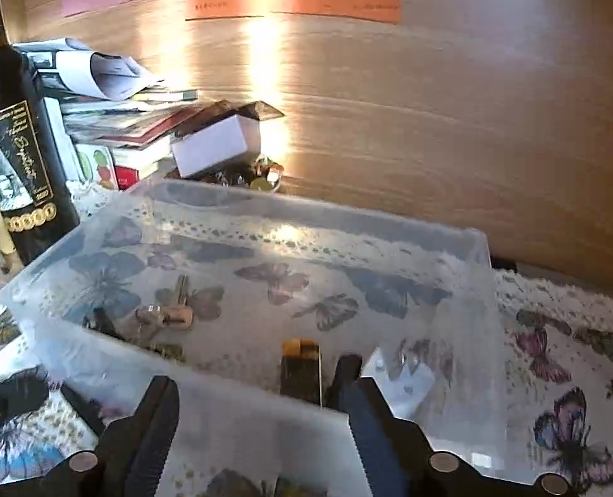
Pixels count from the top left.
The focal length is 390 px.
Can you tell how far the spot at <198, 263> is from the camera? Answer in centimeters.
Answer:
Roughly 31.9 cm.
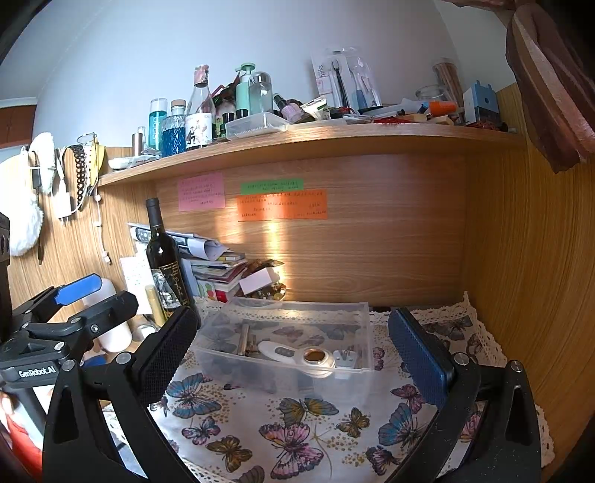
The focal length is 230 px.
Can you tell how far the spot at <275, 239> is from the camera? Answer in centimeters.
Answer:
Roughly 52.3 cm.
